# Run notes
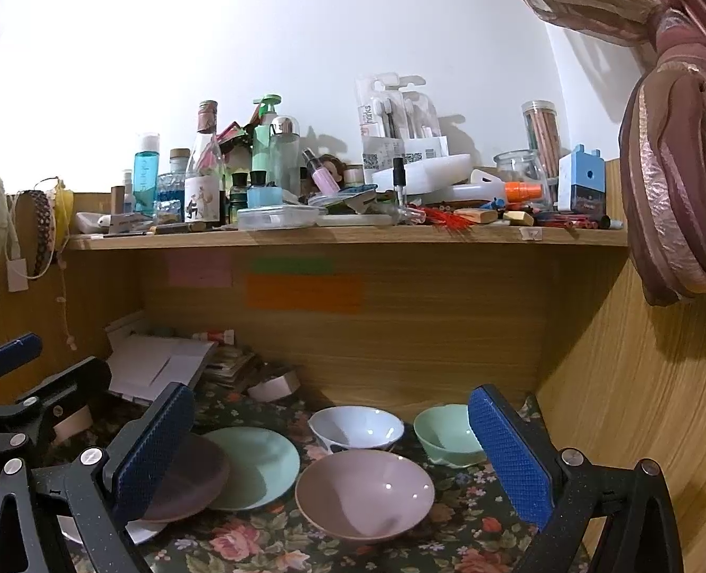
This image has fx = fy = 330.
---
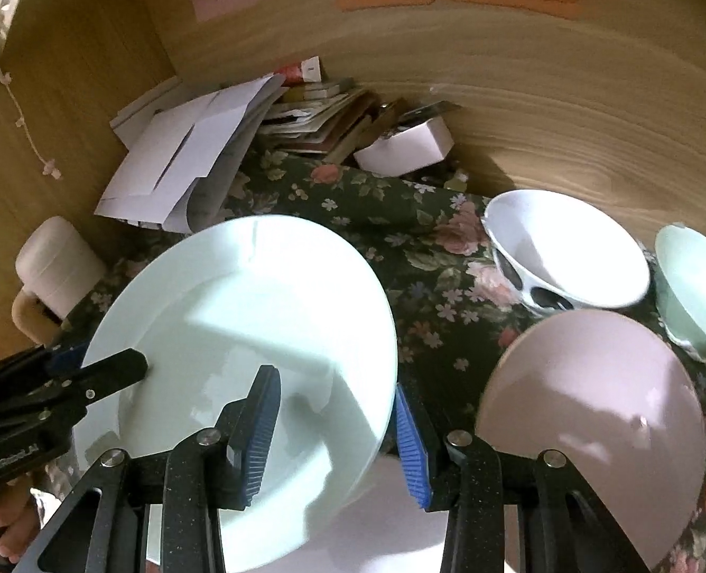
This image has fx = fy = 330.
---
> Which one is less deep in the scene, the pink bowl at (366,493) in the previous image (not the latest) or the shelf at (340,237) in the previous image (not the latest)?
the shelf
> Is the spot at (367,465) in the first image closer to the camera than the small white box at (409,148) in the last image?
nope
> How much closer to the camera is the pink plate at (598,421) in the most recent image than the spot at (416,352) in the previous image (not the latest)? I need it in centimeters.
37.6 centimetres
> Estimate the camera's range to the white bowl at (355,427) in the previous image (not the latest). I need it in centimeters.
51.7 centimetres
